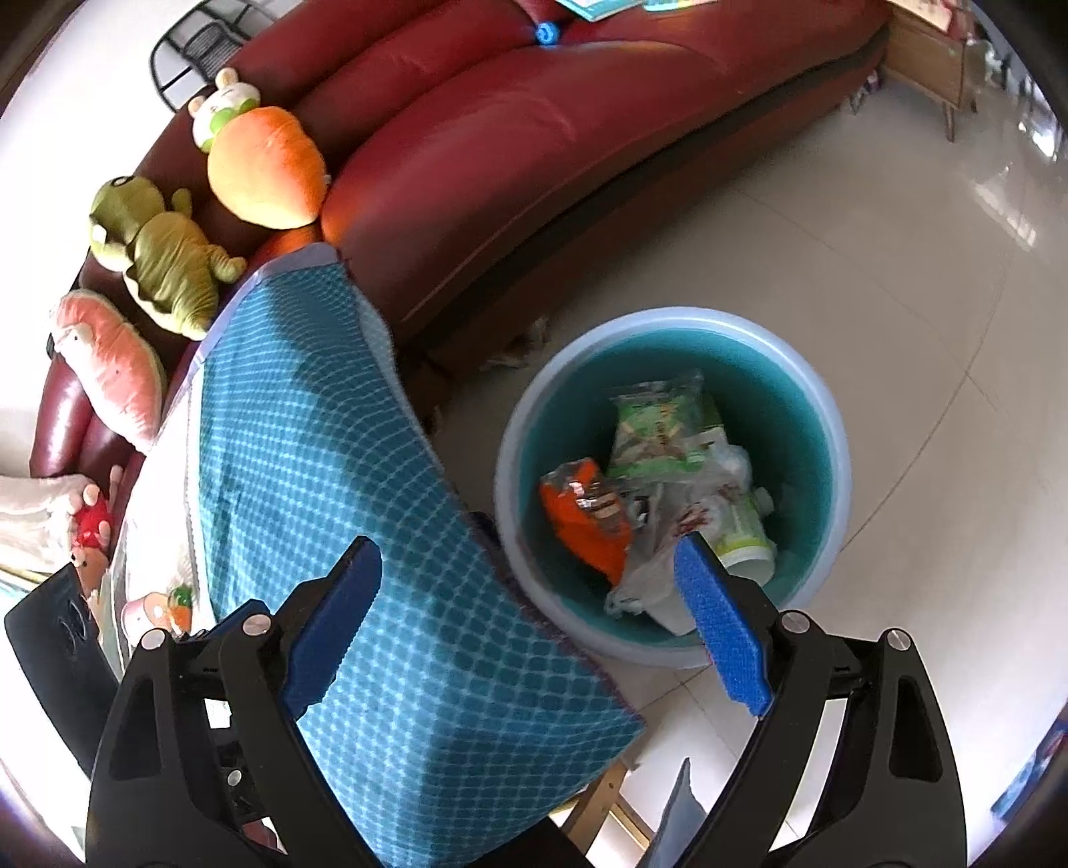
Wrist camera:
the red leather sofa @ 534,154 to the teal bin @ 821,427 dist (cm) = 47.5
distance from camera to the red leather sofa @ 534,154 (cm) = 45.7
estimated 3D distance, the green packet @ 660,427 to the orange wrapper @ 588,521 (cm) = 8.3
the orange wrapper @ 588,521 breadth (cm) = 4.8
